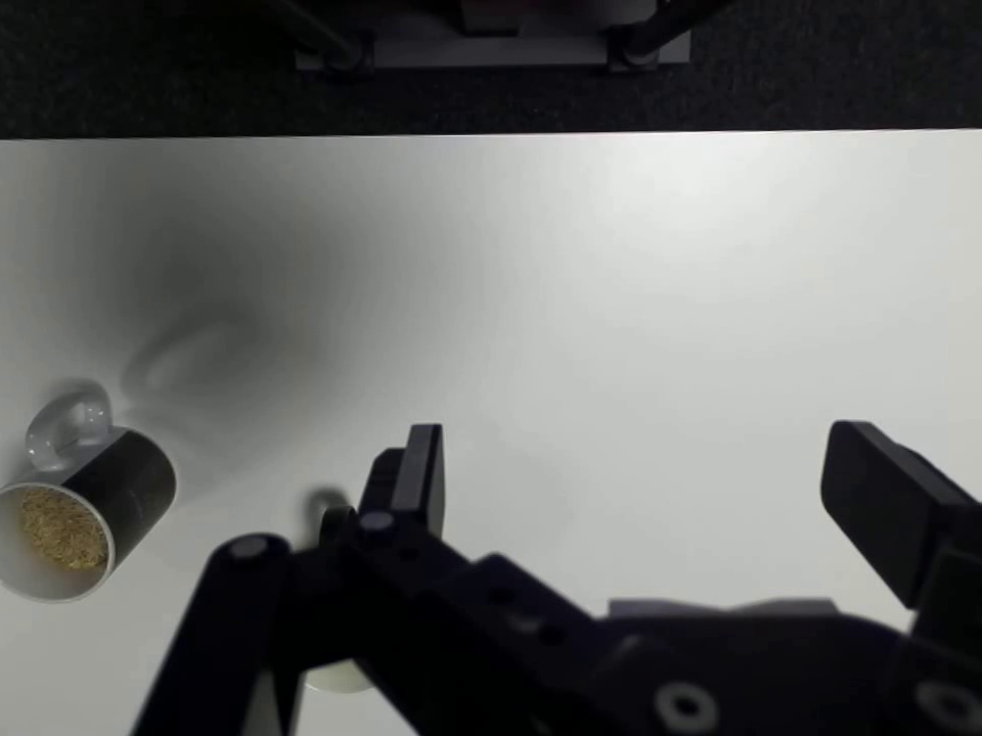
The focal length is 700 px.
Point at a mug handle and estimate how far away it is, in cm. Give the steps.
Pixel: (53, 417)
Edges: (27, 456), (107, 400)
Size in pixels = sqrt((107 - 27)^2 + (456 - 400)^2) = 98 px
Real size ≈ 7.4 cm
Distance from the camera = focal length * real size / size in pixels = 700 * 7.4 / 98 = 52.9 cm
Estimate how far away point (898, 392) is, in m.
0.538
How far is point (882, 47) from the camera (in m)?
1.174
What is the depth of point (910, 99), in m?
1.199
